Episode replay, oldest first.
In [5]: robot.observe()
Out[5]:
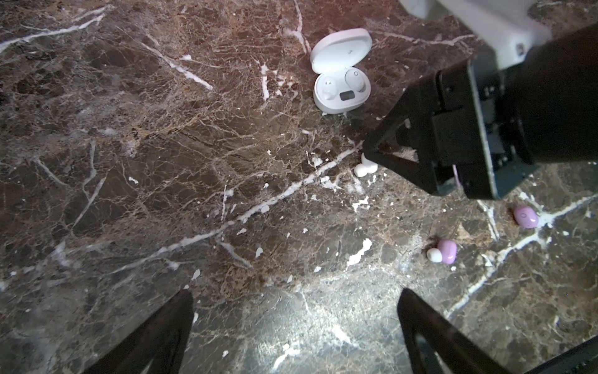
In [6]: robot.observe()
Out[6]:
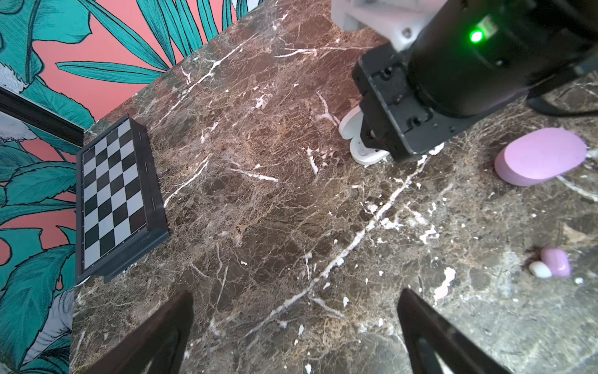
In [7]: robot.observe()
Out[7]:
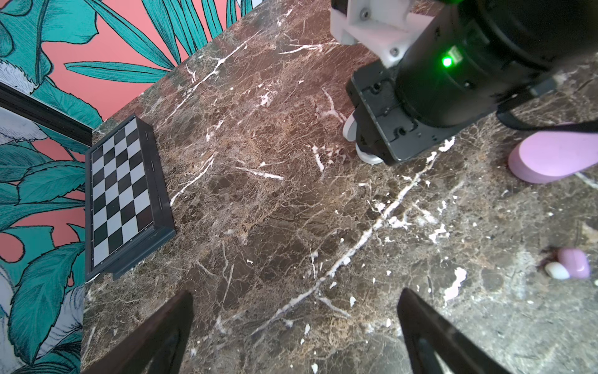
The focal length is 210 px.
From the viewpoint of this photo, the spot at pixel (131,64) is 47.6 cm away.
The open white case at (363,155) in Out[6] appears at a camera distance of 24.7 cm.
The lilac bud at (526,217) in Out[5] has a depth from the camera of 21.3 cm.
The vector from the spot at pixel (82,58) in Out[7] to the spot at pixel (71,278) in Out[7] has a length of 40.7 cm.
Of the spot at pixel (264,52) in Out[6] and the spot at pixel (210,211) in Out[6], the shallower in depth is the spot at pixel (210,211) in Out[6].
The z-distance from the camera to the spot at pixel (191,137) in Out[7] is 38.4 cm.
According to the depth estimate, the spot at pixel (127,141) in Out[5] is 19.3 cm from the camera.
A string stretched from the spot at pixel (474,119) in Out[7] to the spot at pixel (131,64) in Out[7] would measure 62.6 cm.
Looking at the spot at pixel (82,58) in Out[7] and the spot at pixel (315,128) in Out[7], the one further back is the spot at pixel (82,58) in Out[7].
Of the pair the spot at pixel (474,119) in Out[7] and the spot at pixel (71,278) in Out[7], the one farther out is the spot at pixel (71,278) in Out[7].
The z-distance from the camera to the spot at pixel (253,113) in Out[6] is 35.1 cm.
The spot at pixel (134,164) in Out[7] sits 35.0 cm from the camera.
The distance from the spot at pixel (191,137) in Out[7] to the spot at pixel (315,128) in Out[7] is 23.2 cm.
